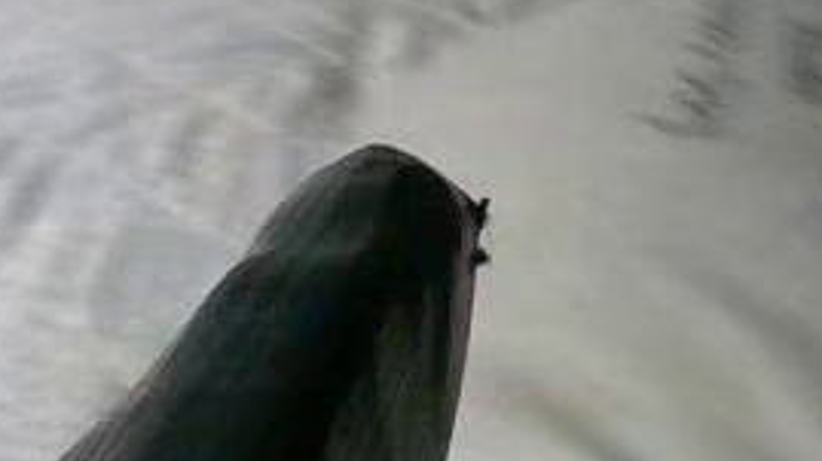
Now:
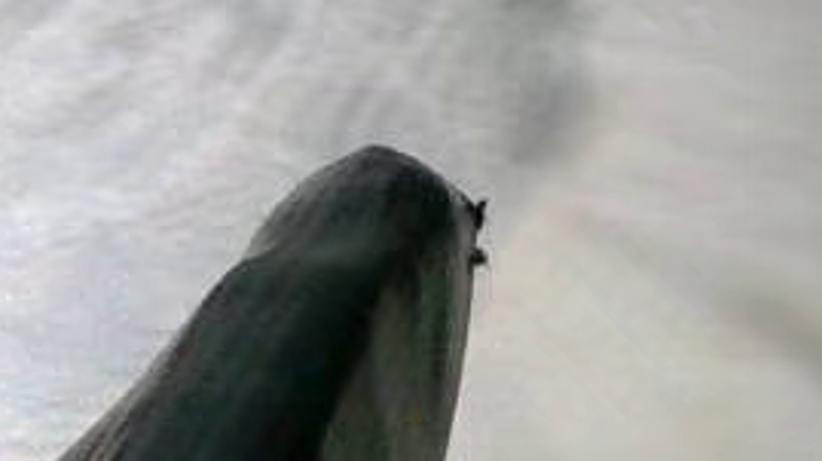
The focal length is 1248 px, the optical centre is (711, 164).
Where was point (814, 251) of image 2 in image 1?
[565, 326]
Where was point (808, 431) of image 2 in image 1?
out of view
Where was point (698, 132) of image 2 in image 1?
hidden
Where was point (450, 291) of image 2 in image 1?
on the gripper
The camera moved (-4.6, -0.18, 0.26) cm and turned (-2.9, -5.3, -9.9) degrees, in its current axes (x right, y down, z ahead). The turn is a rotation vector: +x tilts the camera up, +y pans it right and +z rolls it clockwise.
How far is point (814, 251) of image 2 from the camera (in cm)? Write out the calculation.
Match in image 1: (565, 326)
Lens distortion: small
Corrected for the turn = (565, 326) rotated by (2.9, 5.3, 9.9) degrees = (661, 244)
Disparity in x = 661 − 814 = -153 px
Pixels from centre = 661 − 711 = -50 px
Depth = (focal length × move right − pixels from centre × move ahead) ÷ disparity = (1248 × (-4.6) − (-50) × 0.26) ÷ (-153) = (-5740.8 − (-13)) ÷ (-153) = -5727.8 ÷ (-153) = 37.4 cm
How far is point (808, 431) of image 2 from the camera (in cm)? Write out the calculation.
Match in image 1: out of view, so can't triangulate
Estimated depth ≈ 31.9 cm
